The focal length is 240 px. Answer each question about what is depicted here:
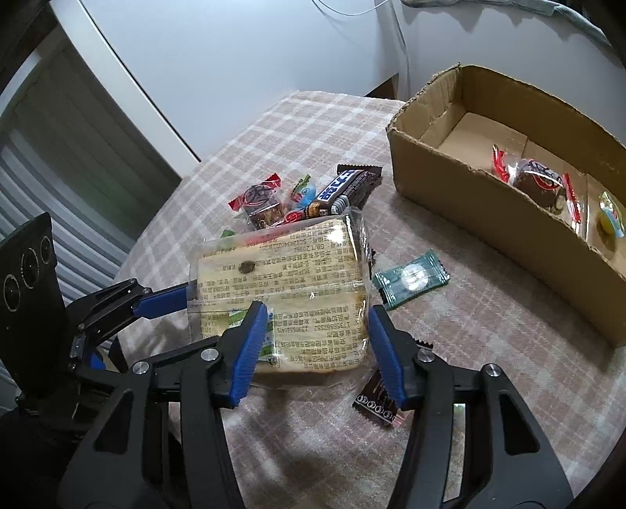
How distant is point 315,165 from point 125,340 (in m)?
0.29

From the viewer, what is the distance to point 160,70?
0.706 feet

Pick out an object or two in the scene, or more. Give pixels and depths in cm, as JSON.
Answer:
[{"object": "wrapped bread pack", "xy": [285, 289], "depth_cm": 12.0}]

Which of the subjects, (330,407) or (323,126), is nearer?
(330,407)

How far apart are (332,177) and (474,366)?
7.53 inches

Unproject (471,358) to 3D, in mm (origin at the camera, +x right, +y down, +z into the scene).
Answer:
(93, 65, 109)

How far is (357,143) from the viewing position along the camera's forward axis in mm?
231

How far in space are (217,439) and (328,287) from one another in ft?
0.27

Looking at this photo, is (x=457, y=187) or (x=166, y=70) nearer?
(x=457, y=187)

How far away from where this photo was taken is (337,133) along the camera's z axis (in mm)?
251

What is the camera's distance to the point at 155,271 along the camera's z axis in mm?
239

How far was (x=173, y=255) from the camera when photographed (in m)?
0.24

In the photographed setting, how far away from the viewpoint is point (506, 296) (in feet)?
0.38

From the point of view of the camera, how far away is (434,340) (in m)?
0.12

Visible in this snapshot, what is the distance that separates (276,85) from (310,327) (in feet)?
1.37

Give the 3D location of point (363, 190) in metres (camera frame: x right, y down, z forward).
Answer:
(0.038, -0.044, 0.181)

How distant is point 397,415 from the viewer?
10.3 cm
